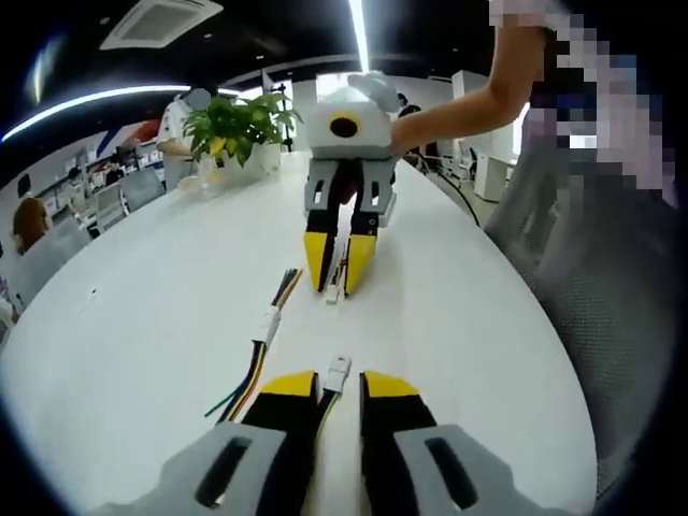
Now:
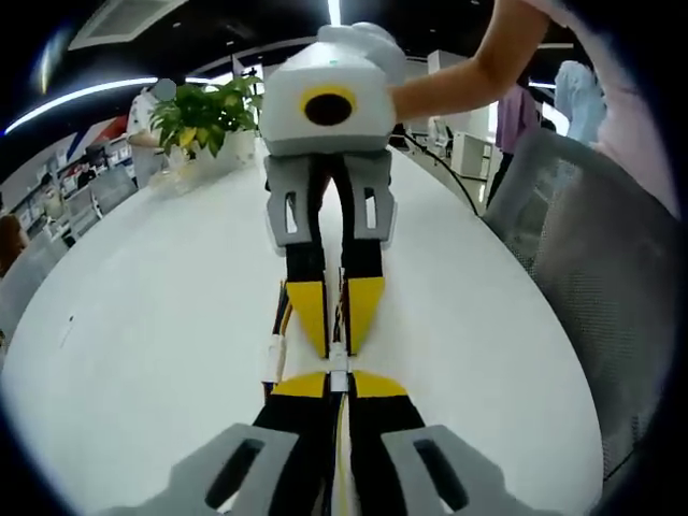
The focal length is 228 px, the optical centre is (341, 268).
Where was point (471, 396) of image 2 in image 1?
[445, 379]
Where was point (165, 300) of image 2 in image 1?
[185, 281]
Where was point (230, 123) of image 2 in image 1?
[258, 135]
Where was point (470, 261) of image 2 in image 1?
[464, 264]
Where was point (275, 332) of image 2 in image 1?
[273, 304]
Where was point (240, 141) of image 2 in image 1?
[266, 153]
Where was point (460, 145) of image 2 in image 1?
[484, 168]
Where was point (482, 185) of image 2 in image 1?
hidden
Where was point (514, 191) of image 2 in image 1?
[514, 202]
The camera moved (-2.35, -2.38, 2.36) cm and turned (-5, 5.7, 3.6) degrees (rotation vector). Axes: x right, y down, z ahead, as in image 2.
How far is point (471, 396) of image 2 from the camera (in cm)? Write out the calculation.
In image 1: (445, 379)
Lens distortion: too large to triangulate
Estimated depth ≈ 10.5 cm
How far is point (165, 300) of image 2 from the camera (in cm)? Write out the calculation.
In image 1: (185, 281)
Lens distortion: too large to triangulate
Estimated depth ≈ 17.8 cm
